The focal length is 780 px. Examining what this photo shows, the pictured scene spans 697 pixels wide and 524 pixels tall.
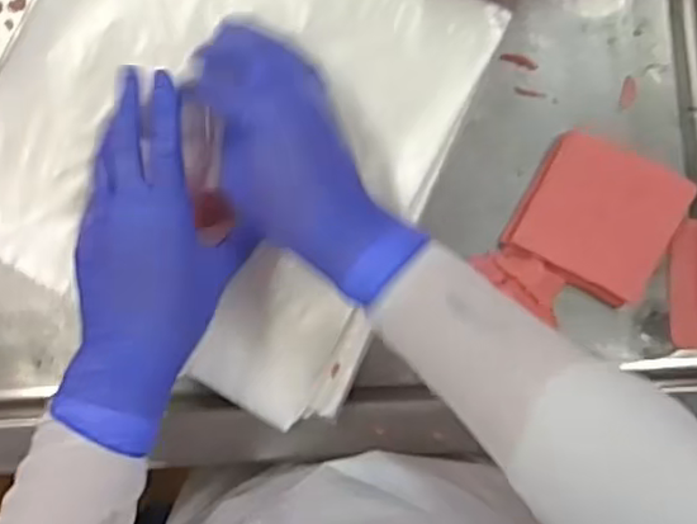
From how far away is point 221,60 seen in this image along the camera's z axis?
431 millimetres

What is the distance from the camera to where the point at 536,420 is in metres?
0.380

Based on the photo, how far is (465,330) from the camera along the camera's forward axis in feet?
1.294

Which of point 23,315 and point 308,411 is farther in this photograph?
point 23,315

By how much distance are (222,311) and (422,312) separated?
157mm

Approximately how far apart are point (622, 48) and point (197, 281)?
339 mm

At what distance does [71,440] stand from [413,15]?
0.325 meters

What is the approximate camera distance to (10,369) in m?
0.572

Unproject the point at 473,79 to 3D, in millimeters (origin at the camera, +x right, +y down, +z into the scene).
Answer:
(76, -114, 490)

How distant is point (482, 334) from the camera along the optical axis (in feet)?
1.282

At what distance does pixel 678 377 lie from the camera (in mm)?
590

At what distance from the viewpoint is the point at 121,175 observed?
0.425 metres

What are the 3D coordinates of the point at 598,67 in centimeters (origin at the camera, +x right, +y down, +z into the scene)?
(17.1, -13.7, 56.2)

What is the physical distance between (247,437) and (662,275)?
0.300 metres

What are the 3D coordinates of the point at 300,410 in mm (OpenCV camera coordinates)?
(-32, 90, 504)

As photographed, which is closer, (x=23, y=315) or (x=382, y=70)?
(x=382, y=70)

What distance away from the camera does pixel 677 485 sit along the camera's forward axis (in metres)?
0.349

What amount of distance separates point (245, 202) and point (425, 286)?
0.105 m

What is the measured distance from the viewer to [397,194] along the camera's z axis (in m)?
0.495

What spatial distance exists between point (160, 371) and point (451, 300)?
15.7cm
